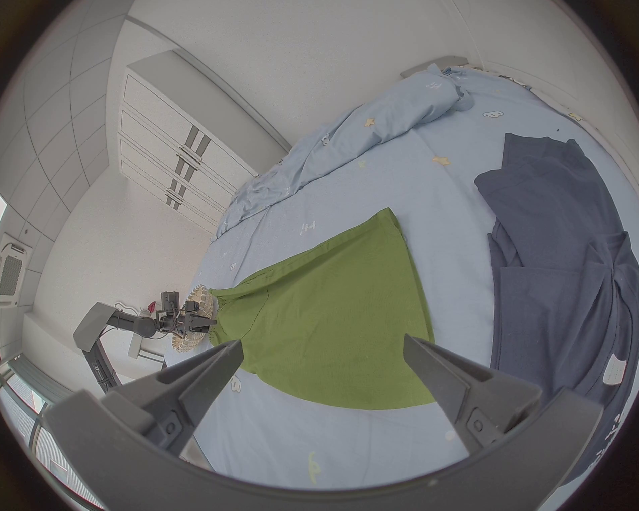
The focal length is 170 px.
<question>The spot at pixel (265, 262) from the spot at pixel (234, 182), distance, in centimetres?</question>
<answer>128.1 cm</answer>
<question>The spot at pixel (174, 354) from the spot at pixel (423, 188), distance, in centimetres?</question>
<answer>124.2 cm</answer>
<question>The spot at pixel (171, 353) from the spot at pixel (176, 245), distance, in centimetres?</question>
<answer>211.8 cm</answer>
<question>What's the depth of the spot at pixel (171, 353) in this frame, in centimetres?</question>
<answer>74.1 cm</answer>
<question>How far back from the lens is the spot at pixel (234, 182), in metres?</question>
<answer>1.392 m</answer>
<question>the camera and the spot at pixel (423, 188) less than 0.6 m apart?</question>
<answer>yes</answer>
